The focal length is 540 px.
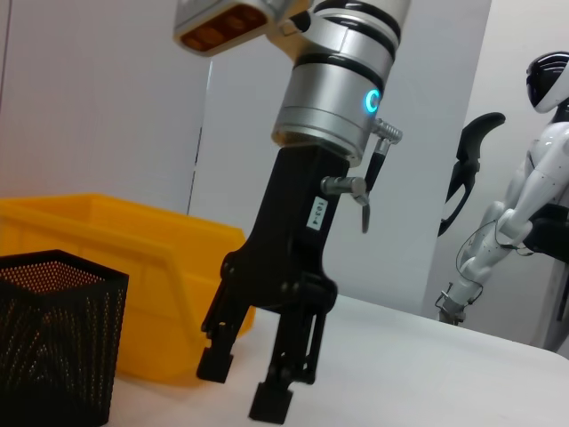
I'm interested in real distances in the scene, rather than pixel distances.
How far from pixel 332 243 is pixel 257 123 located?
0.743ft

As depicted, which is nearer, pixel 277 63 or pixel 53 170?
pixel 53 170

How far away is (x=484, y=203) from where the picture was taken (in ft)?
7.862

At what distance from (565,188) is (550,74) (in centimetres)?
42.1

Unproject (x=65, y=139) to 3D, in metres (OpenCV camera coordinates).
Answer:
(-0.233, -0.084, 0.598)

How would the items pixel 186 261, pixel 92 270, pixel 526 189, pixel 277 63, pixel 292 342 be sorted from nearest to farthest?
pixel 292 342
pixel 92 270
pixel 186 261
pixel 277 63
pixel 526 189

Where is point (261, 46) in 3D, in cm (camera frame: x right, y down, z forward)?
(-2.7, -26.7, 85.5)

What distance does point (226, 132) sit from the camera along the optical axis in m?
0.883

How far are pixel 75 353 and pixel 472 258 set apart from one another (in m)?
1.712

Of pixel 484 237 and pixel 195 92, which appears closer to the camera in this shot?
pixel 195 92

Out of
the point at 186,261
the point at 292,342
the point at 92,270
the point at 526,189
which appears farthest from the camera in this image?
the point at 526,189

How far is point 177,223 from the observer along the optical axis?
560mm

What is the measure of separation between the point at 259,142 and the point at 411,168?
9.51 inches

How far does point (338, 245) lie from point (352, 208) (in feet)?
0.208

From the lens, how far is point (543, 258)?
89.84 inches

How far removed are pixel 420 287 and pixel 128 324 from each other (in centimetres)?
51.3

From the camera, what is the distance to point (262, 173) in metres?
0.874

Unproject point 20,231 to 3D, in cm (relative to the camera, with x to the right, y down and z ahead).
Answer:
(-22.2, 1.4, 47.1)

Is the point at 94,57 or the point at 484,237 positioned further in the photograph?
the point at 484,237

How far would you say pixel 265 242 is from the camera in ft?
1.090

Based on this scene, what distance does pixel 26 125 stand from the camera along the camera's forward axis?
54.1 centimetres

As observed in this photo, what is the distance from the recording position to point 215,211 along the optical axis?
900 millimetres

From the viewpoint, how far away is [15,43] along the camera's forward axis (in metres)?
0.507
